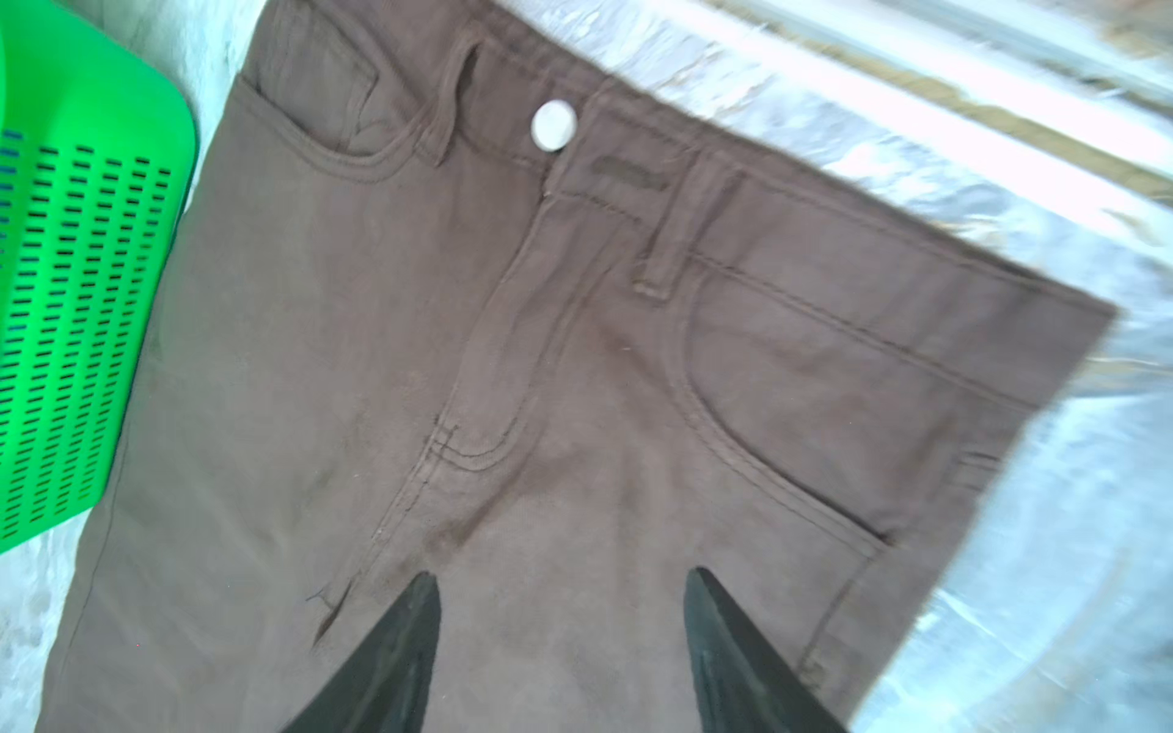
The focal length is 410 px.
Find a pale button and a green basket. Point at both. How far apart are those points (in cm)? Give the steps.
Pale button: pixel (556, 120), depth ≈ 17.5 cm
Green basket: pixel (99, 128), depth ≈ 19.3 cm
Difference in the image plane ≈ 21.5 cm
Depth difference = 19.3 - 17.5 = 1.8 cm
Straight-line distance = √(difference in the image plane² + depth difference²) = √(21.5² + 1.8²) = 21.6 cm
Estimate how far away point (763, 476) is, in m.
0.167
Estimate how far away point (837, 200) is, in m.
0.150
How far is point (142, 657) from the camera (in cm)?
33.1
